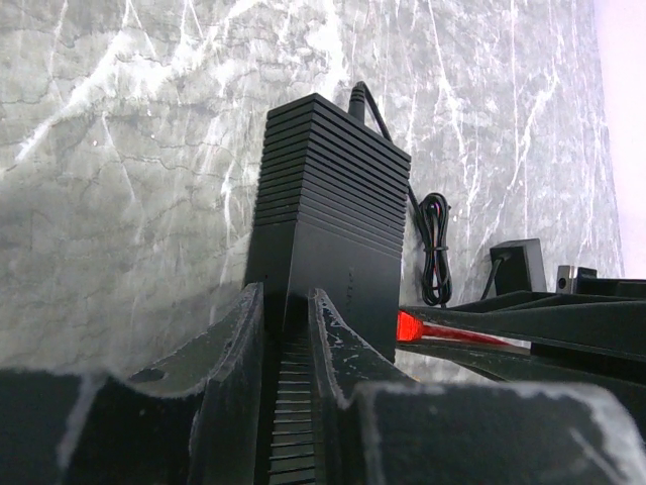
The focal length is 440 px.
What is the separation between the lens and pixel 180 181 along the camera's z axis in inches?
5.86

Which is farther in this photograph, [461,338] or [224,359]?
[461,338]

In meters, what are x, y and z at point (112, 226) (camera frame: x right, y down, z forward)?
(-0.065, -0.005, 0.131)

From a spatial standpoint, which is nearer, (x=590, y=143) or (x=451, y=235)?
(x=451, y=235)

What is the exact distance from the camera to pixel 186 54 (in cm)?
15.5

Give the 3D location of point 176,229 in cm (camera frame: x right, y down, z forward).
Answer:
(-5.0, -0.4, 14.6)

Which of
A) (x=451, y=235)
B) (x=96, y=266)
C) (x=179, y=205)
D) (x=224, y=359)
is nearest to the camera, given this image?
(x=224, y=359)

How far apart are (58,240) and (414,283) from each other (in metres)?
0.182

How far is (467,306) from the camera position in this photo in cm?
23.0

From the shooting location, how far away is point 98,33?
0.133 m

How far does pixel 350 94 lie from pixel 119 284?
148 mm

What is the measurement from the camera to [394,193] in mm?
186

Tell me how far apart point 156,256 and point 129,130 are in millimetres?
41

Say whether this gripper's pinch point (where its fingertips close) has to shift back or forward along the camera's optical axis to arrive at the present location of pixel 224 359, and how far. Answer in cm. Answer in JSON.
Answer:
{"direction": "back", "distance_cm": 6.5}

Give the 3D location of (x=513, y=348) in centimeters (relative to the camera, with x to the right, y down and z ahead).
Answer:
(8.6, 4.8, 19.9)

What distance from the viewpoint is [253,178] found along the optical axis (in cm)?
17.2

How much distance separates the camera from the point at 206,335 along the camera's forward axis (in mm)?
97

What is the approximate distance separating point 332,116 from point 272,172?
0.100 feet

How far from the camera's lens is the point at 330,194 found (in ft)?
0.524

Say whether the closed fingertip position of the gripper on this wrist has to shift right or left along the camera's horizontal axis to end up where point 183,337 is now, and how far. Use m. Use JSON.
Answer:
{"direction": "left", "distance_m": 0.036}

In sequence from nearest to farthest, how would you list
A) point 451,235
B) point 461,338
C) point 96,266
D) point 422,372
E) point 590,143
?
point 96,266 → point 461,338 → point 422,372 → point 451,235 → point 590,143

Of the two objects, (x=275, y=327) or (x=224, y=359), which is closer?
(x=224, y=359)

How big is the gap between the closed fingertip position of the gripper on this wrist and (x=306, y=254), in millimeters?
16

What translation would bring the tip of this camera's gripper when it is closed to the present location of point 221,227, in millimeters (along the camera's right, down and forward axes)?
(-26, -24, 11)

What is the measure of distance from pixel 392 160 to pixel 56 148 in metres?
0.125

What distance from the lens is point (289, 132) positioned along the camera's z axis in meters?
0.161

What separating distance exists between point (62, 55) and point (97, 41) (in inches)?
0.49
